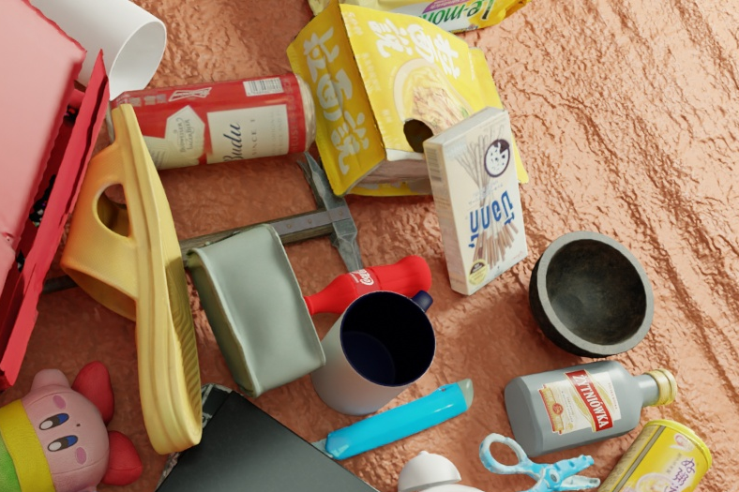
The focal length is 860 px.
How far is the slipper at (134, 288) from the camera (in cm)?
63.5
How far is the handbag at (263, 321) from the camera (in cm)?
66.4
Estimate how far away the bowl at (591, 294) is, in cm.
80.8
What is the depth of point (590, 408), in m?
0.76
